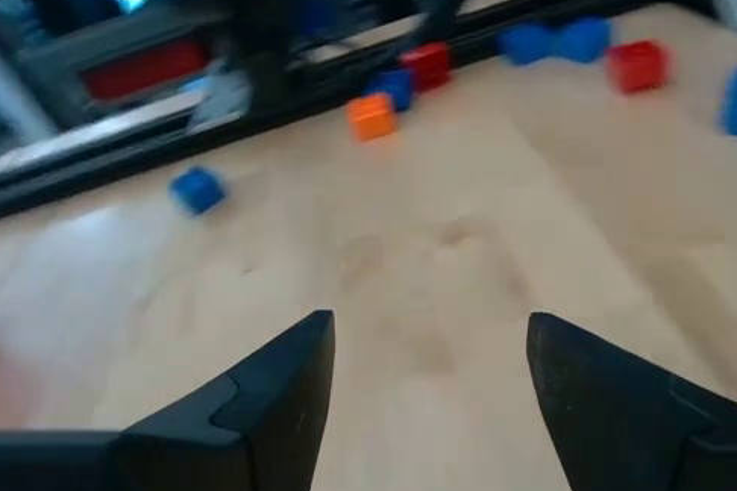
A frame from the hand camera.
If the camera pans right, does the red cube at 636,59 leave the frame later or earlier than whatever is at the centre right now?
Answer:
later
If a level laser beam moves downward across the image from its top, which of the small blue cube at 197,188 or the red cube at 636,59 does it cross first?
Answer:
the red cube
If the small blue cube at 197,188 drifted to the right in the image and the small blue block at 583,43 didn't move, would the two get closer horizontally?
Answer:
yes
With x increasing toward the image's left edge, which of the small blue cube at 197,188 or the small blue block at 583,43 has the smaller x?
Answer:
the small blue block
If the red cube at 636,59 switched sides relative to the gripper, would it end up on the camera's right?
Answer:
no
